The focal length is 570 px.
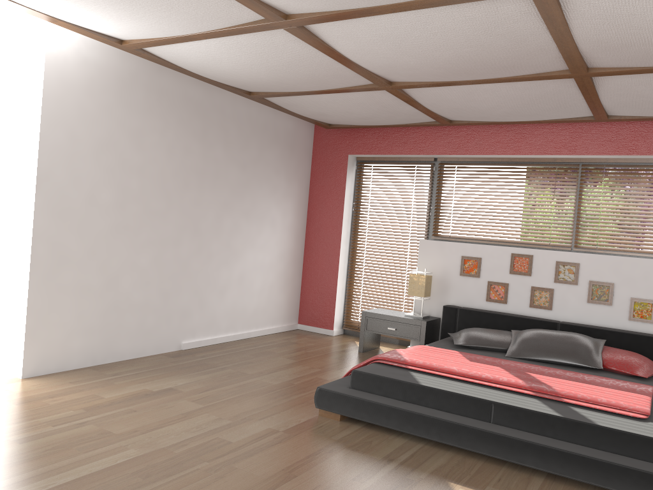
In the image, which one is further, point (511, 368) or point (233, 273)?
point (233, 273)

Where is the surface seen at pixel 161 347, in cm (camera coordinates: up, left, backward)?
(-90, 145, -499)

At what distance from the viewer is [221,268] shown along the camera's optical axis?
5576 mm

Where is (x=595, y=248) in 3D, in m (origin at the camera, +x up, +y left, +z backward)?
(-0.03, -2.52, -5.31)

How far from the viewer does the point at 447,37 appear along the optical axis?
3.16m

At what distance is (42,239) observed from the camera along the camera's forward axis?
13.0ft

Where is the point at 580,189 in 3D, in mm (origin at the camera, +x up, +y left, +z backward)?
(530, -2441, -5433)

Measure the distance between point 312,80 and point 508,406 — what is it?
2.70 metres

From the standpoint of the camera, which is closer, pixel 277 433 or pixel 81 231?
pixel 277 433

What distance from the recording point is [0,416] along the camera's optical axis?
10.5 ft

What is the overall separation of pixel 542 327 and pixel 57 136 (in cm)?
428

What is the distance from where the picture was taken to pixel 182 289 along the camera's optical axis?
5.14 m

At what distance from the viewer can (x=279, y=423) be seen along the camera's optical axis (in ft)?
11.4

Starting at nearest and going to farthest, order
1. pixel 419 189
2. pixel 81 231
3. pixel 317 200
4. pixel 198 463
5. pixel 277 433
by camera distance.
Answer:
pixel 198 463 → pixel 277 433 → pixel 81 231 → pixel 419 189 → pixel 317 200

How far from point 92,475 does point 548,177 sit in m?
4.78

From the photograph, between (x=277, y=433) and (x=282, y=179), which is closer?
(x=277, y=433)

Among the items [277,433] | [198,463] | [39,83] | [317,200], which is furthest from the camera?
[317,200]

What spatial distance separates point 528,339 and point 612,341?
0.81 meters

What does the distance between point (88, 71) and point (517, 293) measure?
417 cm

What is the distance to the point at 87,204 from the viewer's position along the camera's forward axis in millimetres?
4239

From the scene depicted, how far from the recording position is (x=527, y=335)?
15.3 ft

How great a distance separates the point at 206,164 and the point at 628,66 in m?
3.49

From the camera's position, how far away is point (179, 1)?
2.99m
